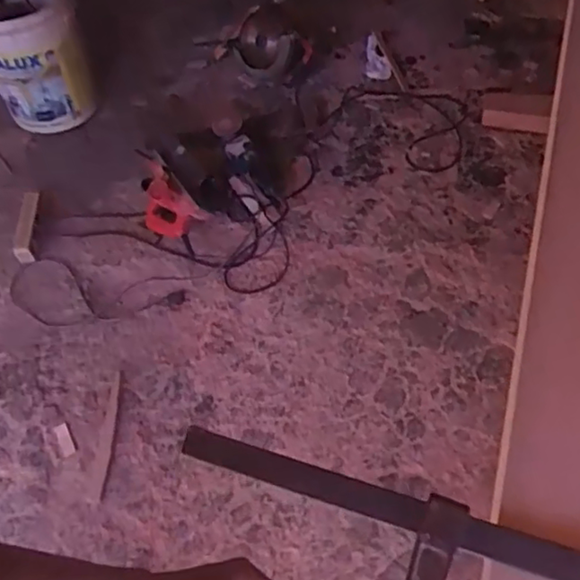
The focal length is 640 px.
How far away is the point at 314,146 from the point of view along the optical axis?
1.77 m

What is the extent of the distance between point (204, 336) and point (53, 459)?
1.376 ft

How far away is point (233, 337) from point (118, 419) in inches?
12.39

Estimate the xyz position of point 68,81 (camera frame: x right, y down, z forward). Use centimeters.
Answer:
(-59.1, -55.7, 170.4)

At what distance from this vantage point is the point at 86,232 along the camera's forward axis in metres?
1.65

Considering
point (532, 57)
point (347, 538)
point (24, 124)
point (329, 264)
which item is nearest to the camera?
point (347, 538)

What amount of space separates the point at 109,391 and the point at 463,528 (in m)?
1.06

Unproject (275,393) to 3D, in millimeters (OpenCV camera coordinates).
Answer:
(-33, 232, 1420)

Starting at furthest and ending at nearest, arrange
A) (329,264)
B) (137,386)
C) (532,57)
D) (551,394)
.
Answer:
(532,57)
(329,264)
(137,386)
(551,394)

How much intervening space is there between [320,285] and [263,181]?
381mm

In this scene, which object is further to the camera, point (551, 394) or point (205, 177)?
point (205, 177)

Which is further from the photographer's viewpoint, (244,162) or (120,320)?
(244,162)

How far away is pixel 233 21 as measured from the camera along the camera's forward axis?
2261mm

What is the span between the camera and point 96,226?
164.6 centimetres

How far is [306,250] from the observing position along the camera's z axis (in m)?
1.61

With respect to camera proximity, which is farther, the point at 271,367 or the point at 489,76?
the point at 489,76

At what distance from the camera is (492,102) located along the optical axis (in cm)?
187.4

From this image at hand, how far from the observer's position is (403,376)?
143.1 cm

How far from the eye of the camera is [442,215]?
65.73 inches

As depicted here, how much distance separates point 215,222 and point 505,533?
47.09 inches

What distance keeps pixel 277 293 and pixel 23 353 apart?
61.2cm

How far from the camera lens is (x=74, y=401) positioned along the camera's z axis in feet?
4.64

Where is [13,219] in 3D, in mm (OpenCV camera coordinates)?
(-708, -181, 1629)
